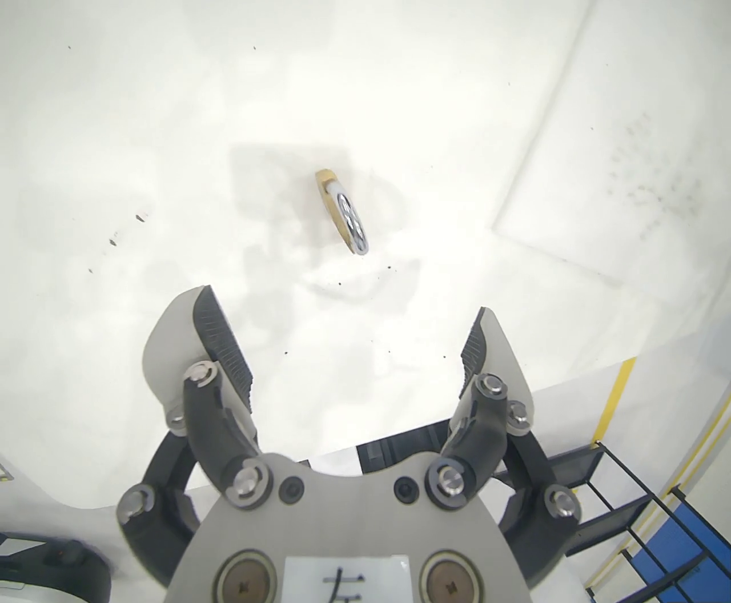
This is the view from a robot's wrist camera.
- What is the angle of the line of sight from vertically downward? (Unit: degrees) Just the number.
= 30
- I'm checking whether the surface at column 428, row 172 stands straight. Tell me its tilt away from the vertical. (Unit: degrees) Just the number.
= 90
